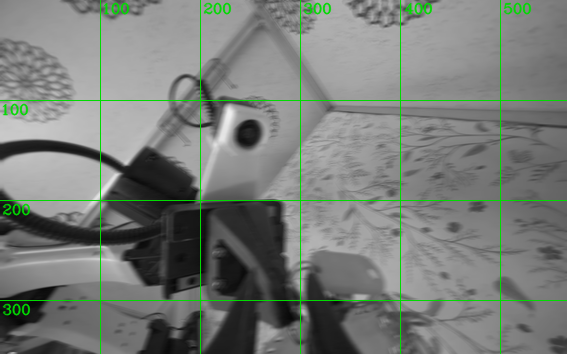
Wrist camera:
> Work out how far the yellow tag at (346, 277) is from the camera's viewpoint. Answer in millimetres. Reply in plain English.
Estimated at 101 millimetres.
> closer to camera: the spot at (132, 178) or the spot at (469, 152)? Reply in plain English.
Looks like the spot at (132, 178).
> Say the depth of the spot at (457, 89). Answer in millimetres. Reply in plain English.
I'd estimate 374 millimetres.
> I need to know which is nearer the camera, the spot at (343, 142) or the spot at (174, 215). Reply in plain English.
The closer one is the spot at (174, 215).
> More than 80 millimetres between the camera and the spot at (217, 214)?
Yes
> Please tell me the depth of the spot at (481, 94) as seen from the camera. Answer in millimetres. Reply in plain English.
Close to 349 millimetres.
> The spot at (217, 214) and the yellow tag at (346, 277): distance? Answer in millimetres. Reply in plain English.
Roughly 87 millimetres.
